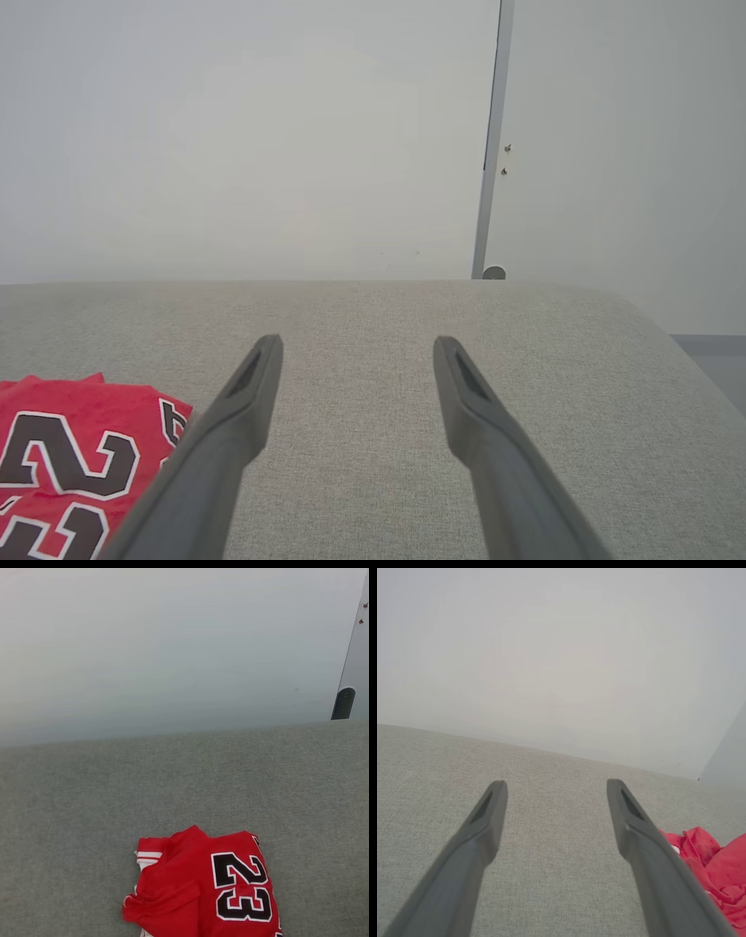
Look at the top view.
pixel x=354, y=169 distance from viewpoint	64.7 centimetres
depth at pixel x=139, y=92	58.3 centimetres
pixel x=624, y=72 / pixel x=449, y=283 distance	46.7 centimetres
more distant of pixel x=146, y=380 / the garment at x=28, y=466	Pixel x=146, y=380
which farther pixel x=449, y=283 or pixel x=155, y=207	Pixel x=155, y=207
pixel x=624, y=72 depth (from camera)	61.9 centimetres
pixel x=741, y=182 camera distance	69.8 centimetres
